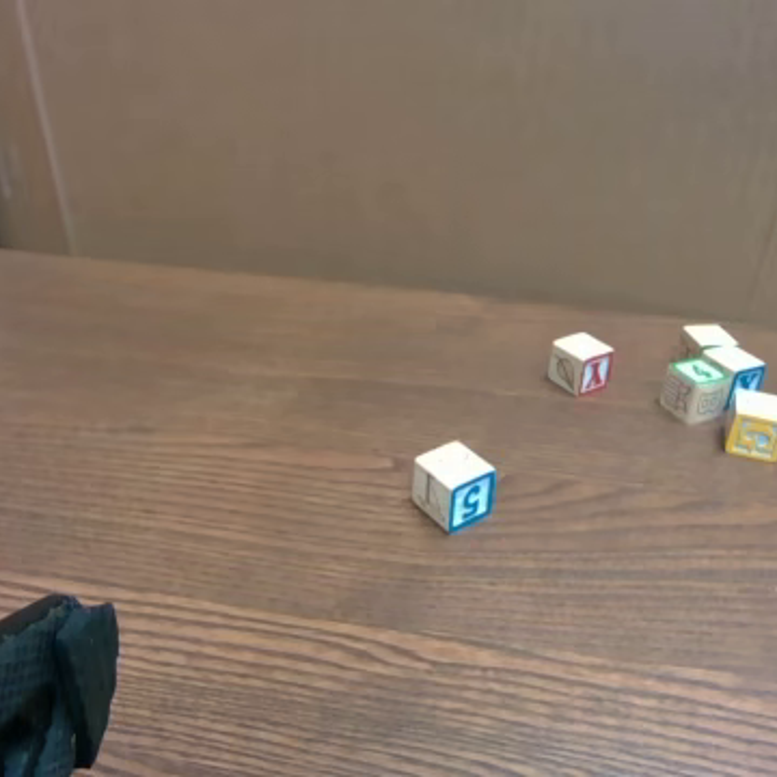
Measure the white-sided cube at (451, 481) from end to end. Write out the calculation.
Real span ≈ 4.5 cm
Edges: (423, 453), (485, 515)
Span in the image = √((485 - 423)² + (515 - 453)²) = 88 px
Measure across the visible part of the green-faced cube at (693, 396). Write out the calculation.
Real span ≈ 4.2 cm
Edges: (685, 422), (706, 361)
Span in the image = √((706 - 685)² + (422 - 361)²) = 65 px
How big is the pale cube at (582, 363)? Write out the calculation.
Real span ≈ 4.2 cm
Edges: (549, 363), (611, 363)
Span in the image = 611 - 549 = 62 px
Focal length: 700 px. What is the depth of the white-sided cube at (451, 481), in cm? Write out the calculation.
Depth = focal length × real span / span in the image = 700 × 4.5 / 88 = 35.8 cm
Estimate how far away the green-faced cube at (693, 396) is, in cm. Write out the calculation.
Depth = focal length × real span / span in the image = 700 × 4.2 / 65 = 45.2 cm
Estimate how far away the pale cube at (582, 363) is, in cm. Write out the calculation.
Depth = focal length × real span / span in the image = 700 × 4.2 / 62 = 47.4 cm
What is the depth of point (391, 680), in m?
0.28
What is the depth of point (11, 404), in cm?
44.3
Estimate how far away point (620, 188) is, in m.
0.56
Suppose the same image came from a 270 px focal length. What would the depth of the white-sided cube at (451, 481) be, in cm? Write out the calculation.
Depth = focal length × real span / span in the image = 270 × 4.5 / 88 = 13.8 cm
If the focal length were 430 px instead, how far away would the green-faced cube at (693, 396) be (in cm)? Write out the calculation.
Depth = focal length × real span / span in the image = 430 × 4.2 / 65 = 27.8 cm
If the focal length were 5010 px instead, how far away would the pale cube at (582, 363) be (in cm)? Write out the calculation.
Depth = focal length × real span / span in the image = 5010 × 4.2 / 62 = 339.4 cm
